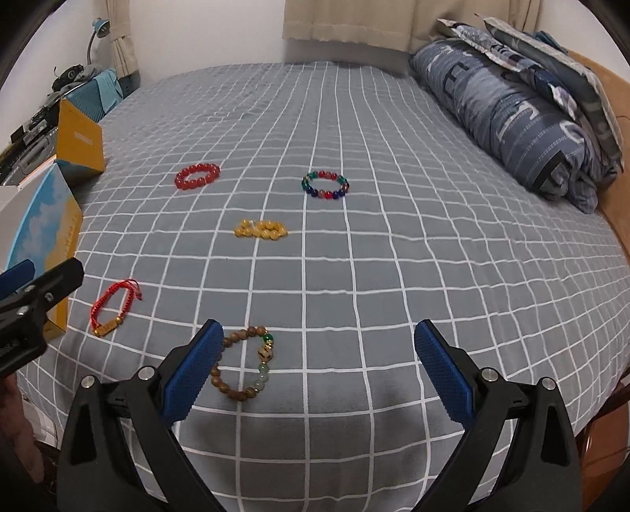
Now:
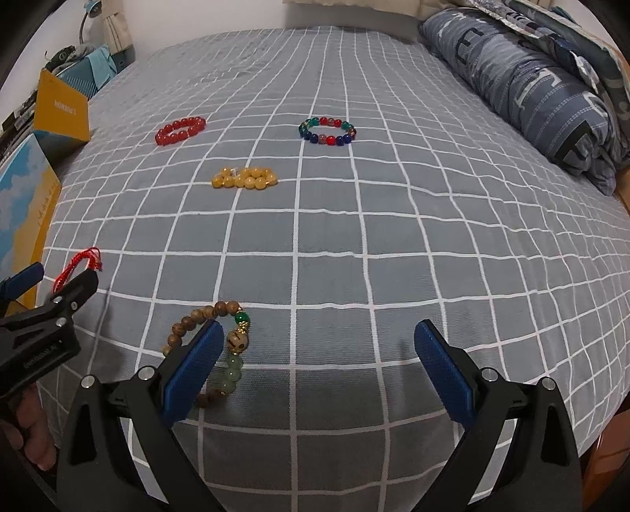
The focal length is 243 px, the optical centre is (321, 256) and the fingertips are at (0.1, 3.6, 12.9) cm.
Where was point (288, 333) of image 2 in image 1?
[300, 348]
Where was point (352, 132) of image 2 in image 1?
[345, 186]
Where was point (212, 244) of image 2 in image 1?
[240, 283]
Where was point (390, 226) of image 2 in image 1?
[374, 269]
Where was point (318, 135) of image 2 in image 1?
[317, 190]
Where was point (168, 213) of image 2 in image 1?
[200, 256]
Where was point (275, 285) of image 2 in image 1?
[290, 314]
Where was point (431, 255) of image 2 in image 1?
[405, 290]
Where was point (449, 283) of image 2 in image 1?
[419, 311]
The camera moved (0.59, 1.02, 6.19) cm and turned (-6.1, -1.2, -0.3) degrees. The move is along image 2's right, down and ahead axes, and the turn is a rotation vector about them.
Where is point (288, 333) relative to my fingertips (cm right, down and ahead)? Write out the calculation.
Same point in image 1: (300, 348)
Lens distortion: small
Without the rotation = (300, 348) rotated by (6.1, 1.2, 0.3) degrees = (305, 319)
Shift in x = 305 − 288 = 17 px
Pixels from centre = 305 − 321 = -16 px
Depth = (focal length × move right − pixels from centre × move ahead) ÷ shift = (243 × 0.59 − (-16) × 6.19) ÷ 17 = (143.37 − (-99.04)) ÷ 17 = 242.41 ÷ 17 = 14.3 cm
Right of the camera ≈ -2.0 cm
Down from the camera ≈ 4.7 cm
From the fingertips = (right, down, depth) − fingertips = (-2.0, 4.7, 14.3) − (0.1, 3.6, 12.9) = (-2.1, 1.1, 1.4) cm
Would closing now pinch that exact spot? maybe
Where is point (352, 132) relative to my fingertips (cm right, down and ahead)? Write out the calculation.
Same point in image 1: (345, 186)
Lens distortion: too large to triangulate
Depth ≈ 24.5 cm
Right of the camera ≈ 3.4 cm
Down from the camera ≈ -13.8 cm
From the fingertips = (right, down, depth) − fingertips = (3.4, -13.8, 24.5) − (0.1, 3.6, 12.9) = (3.3, -17.4, 11.6) cm
Would closing now pinch that exact spot? no
